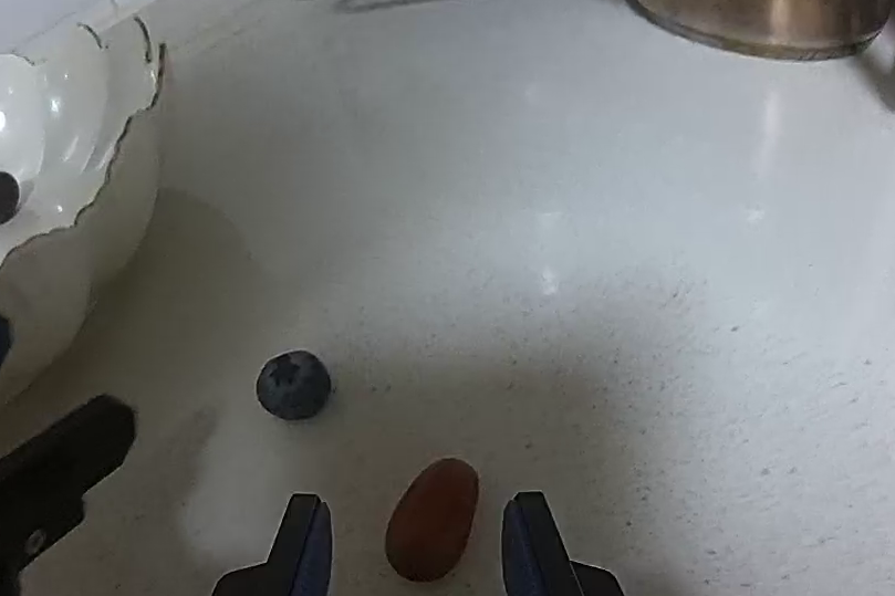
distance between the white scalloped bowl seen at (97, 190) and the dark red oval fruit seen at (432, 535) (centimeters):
14.9
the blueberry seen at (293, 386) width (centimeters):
2.2
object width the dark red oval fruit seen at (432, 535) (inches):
0.8
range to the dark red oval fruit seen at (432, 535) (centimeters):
15.7
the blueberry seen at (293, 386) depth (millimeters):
196
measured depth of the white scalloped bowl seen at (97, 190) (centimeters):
20.1
